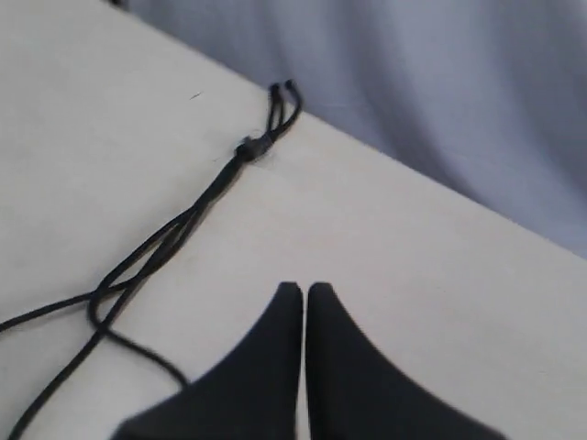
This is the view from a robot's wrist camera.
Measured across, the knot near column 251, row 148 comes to 1.1 inches.
